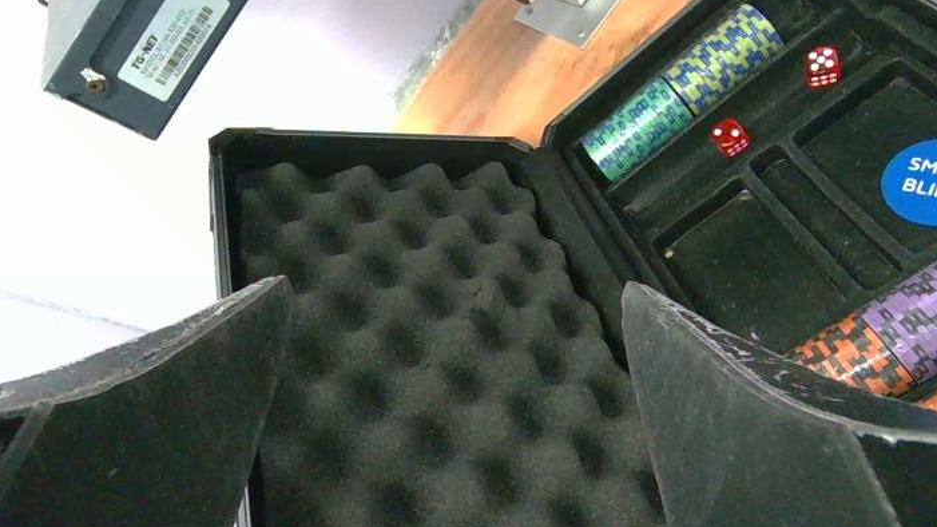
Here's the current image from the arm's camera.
How far sideways must you move the gripper to be aligned with the case @ 761,234 in metres? Number only. Use signs: + is left.
=> -0.174
How far is the case @ 761,234 beyond where the jaws currently end, along the gripper axis in metres? Number only.
=> 0.133
